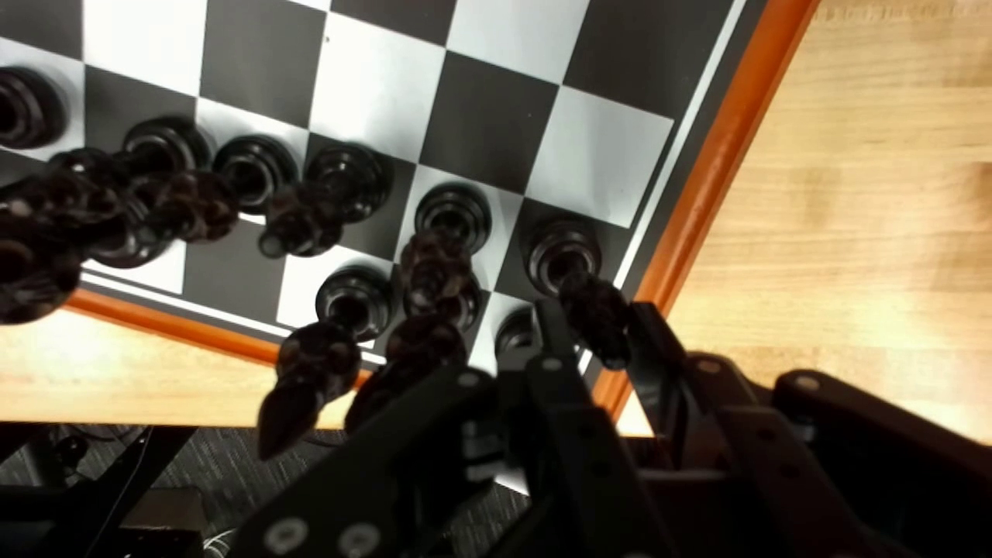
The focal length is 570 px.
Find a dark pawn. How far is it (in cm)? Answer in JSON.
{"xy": [32, 111], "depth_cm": 19.6}
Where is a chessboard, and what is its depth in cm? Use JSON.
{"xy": [535, 99], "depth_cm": 19.0}
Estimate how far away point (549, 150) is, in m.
0.196
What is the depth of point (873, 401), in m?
0.114
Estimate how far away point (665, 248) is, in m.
0.214
